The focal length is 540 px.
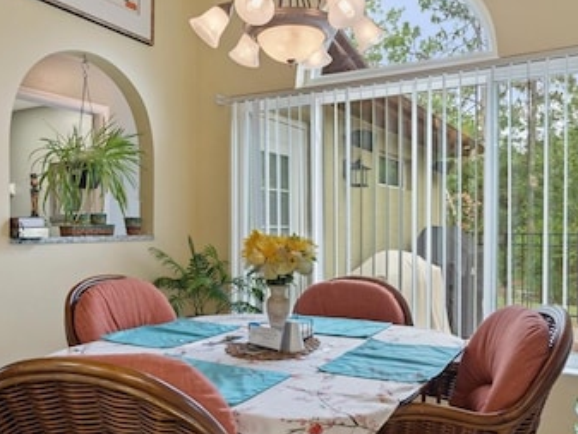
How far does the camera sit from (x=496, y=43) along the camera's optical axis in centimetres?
288

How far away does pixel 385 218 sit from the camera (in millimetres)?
3138

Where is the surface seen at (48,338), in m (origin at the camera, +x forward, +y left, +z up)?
(2.92, 1.31, -0.67)

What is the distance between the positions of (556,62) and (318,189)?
1.47 metres

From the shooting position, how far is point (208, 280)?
3539mm

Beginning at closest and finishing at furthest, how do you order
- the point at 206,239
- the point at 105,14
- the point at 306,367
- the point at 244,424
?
the point at 244,424, the point at 306,367, the point at 105,14, the point at 206,239

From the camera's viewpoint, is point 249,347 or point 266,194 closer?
point 249,347

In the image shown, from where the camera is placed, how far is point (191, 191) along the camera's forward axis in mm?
3946

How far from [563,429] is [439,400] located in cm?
102

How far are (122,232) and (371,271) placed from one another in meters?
1.86

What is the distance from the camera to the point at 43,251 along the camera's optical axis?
2.90 metres

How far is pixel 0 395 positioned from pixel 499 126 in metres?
2.55

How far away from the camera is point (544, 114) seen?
2.70 m

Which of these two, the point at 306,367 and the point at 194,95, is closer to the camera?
the point at 306,367

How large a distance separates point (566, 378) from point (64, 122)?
389 centimetres

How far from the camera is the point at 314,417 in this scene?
132 centimetres

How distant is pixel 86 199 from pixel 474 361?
7.61 feet

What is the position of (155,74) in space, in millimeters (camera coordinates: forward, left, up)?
(3656, 895, 947)

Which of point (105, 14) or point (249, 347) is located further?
point (105, 14)

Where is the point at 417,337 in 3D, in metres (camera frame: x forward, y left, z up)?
(2.15, -0.52, -0.49)

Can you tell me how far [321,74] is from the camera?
357 cm

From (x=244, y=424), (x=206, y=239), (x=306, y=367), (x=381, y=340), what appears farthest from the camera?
(x=206, y=239)

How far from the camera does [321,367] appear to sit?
1738mm
